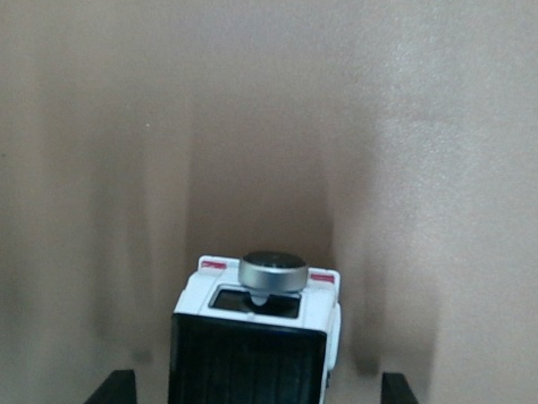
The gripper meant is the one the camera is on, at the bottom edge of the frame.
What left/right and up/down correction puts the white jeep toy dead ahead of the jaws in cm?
left 0.1, up 2.3

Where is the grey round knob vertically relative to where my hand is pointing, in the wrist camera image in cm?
up 5.1

